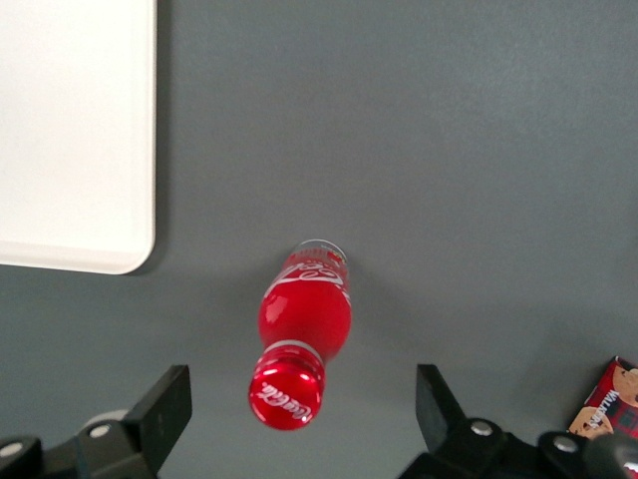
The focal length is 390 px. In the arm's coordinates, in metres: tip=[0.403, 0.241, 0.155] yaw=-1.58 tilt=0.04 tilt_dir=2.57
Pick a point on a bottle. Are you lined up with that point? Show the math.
Bottle: at (304, 311)
Going straight down, the gripper lands at: (299, 372)
Error right in the picture ≈ 0.000 m
Error up in the picture ≈ 0.011 m
Picture right, in the arm's axes = (cos(yaw), sin(yaw)) = (cos(-1.58), sin(-1.58)) = (-0.009, -1.000)
Picture up, in the arm's axes = (-sin(yaw), cos(yaw)) = (1.000, -0.009)
Move = error right * picture right + error up * picture up = 0.000 * (-0.009, -1.000) + 0.011 * (1.000, -0.009) = (0.011, 0.000) m
New position = tip + move = (0.403, 0.241) + (0.011, 0.000) = (0.414, 0.241) m
Length of the move = sqrt(0.011^2 + 0.000^2) = 0.011 m
Lined up (within 0.02 m)? 0.011 < 0.02, so yes
